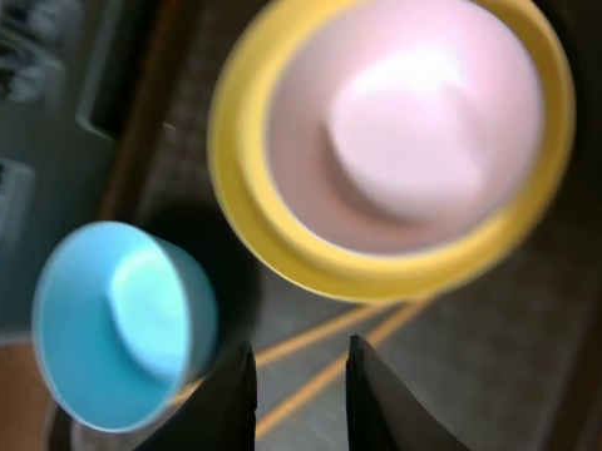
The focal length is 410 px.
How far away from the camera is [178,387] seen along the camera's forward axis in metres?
0.216

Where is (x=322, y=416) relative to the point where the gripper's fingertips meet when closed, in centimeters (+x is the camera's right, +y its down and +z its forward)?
(1.5, 7.4, 13.6)

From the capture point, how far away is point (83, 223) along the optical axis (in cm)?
29.8

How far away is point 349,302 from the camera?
0.229m

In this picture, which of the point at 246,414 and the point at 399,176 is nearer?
the point at 246,414

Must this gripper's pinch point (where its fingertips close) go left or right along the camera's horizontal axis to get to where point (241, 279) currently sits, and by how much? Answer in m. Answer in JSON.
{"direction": "left", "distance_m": 0.035}

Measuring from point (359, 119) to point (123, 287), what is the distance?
20.0 centimetres

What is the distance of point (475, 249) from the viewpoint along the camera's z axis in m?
0.194

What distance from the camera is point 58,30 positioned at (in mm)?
245

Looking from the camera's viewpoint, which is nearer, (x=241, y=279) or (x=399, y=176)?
(x=399, y=176)

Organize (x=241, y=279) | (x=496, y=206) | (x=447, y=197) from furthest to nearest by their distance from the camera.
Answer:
(x=241, y=279)
(x=447, y=197)
(x=496, y=206)

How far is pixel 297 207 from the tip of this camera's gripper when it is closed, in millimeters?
116

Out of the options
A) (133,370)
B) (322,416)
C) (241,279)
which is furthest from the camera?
(133,370)

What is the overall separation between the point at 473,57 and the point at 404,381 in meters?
0.164

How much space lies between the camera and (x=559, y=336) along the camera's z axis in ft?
0.629

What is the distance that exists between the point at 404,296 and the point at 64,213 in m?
0.237

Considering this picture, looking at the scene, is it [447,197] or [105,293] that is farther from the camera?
[105,293]

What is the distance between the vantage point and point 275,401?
242 millimetres

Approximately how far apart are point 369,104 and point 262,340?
0.151 m

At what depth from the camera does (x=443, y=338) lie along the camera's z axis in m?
0.210

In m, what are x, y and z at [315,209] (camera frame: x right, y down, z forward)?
(0.007, -0.008, 0.212)

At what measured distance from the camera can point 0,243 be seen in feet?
0.837

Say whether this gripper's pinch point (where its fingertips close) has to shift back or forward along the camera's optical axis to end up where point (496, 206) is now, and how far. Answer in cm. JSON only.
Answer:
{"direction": "forward", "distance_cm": 6.8}

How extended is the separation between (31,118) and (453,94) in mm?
247

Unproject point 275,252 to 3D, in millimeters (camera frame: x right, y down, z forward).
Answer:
(-15, 16, 237)

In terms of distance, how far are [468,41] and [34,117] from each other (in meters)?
0.251

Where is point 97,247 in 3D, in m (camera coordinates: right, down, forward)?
(-0.133, 0.014, 0.262)
